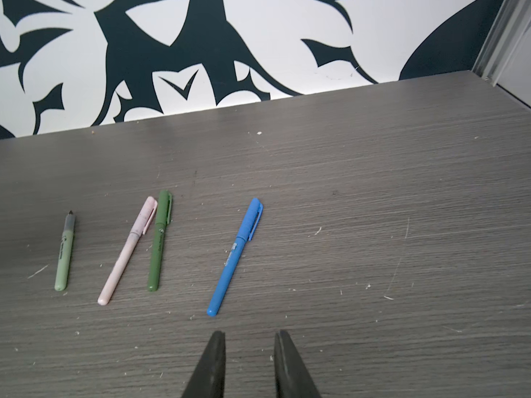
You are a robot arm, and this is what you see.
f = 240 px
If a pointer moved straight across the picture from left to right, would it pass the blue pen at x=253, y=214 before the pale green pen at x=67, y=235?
no
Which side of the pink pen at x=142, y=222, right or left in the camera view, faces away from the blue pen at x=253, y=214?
left
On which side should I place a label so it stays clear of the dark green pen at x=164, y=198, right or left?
right
